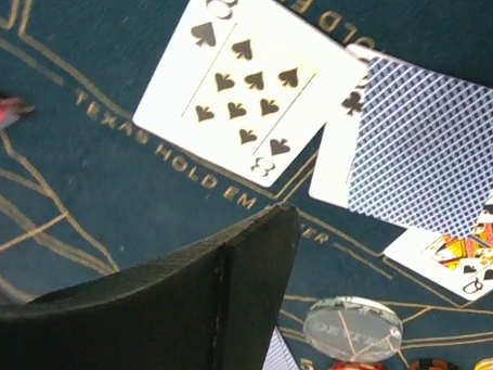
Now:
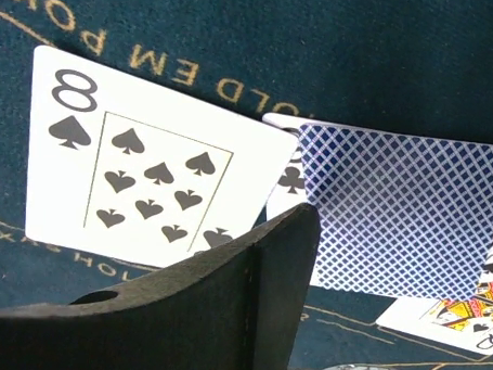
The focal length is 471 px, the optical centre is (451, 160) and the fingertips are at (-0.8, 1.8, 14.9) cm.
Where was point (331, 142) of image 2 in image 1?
[391, 75]
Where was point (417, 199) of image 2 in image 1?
[444, 134]
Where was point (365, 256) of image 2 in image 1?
[391, 183]
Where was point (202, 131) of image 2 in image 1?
[299, 50]
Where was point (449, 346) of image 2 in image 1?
[439, 287]
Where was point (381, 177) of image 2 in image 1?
[422, 110]
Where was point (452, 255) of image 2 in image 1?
[461, 191]
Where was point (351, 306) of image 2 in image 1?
[367, 232]
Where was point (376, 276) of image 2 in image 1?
[395, 203]
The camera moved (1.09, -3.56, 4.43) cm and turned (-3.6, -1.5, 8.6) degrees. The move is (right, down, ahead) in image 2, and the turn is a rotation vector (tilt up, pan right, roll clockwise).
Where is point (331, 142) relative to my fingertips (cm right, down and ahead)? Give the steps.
Match in image 1: (391, 75)
Lens distortion: small
With the camera's turn undone = (391, 75) rotated by (3.6, 1.5, -8.6) degrees = (388, 54)
Parallax in y = 54 - 142 = -88 px
Pixels from centre = 54 - 160 = -106 px
Depth = (focal length * move down - pixels from centre * move ahead) / parallax = (471 * (-3.56) - (-106) * 4.43) / (-88) = (-1676.76 - (-469.58)) / (-88) = -1207.18 / (-88) = 13.7 cm
Right of the camera = (x - centre x) * depth / focal length = (331 - 451) * 13.7 / 471 = -3.5 cm
Down from the camera = (y - centre y) * depth / focal length = (142 - 160) * 13.7 / 471 = -0.5 cm
From the fingertips = (right, down, depth) - fingertips = (-3.5, -0.5, 13.7) - (-0.8, 1.8, 14.9) = (-2.7, -2.3, -1.2) cm
Is that point where the fingertips would close? no
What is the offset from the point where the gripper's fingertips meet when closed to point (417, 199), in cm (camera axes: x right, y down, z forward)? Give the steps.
Match in image 1: (444, 134)
Lens distortion: small
With the camera's turn undone = (444, 134) rotated by (3.6, 1.5, -8.6) degrees = (450, 105)
Parallax in y = 105 - 199 = -94 px
Pixels from centre = 105 - 160 = -55 px
Depth = (focal length * move down - pixels from centre * move ahead) / parallax = (471 * (-3.56) - (-55) * 4.43) / (-94) = (-1676.76 - (-243.65)) / (-94) = -1433.11 / (-94) = 15.2 cm
Right of the camera = (x - centre x) * depth / focal length = (417 - 451) * 15.2 / 471 = -1.1 cm
Down from the camera = (y - centre y) * depth / focal length = (199 - 160) * 15.2 / 471 = 1.3 cm
From the fingertips = (right, down, depth) - fingertips = (-1.1, 1.3, 15.2) - (-0.8, 1.8, 14.9) = (-0.3, -0.5, 0.3) cm
Is that point where the fingertips would close? maybe
